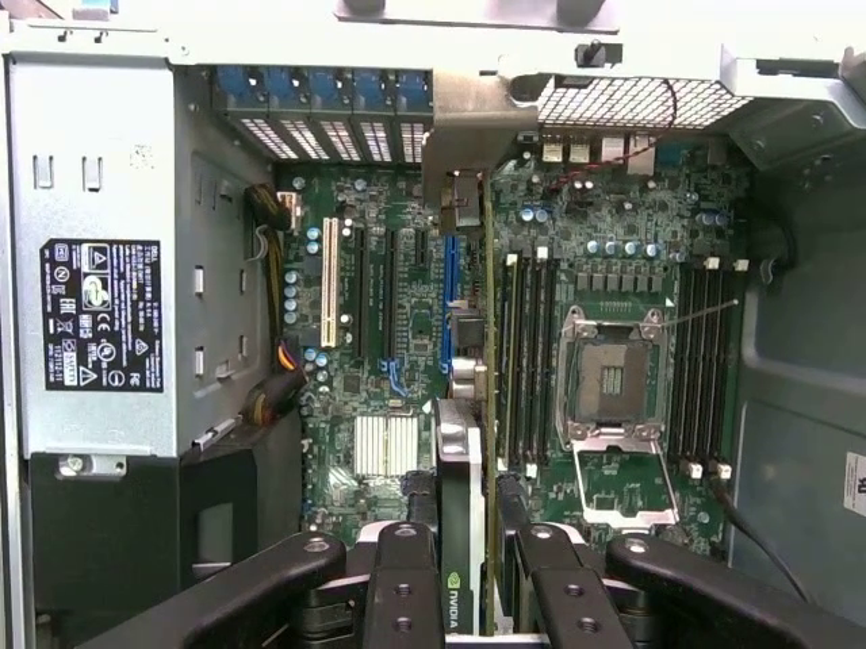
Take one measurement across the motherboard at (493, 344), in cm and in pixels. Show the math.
Physical size ≈ 30.8 cm
Edges: (298, 341), (736, 348)
Size in pixels = √((736 - 298)² + (348 - 341)²) = 438 px
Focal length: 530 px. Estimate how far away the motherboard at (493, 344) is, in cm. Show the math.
Depth = focal length · physical size / size in pixels = 530 · 30.8 / 438 = 37.3 cm
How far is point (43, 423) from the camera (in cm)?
22.7
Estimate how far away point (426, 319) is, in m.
0.371
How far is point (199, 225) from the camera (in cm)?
24.9
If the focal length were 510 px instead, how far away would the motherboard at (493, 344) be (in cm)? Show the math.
Depth = focal length · physical size / size in pixels = 510 · 30.8 / 438 = 35.9 cm
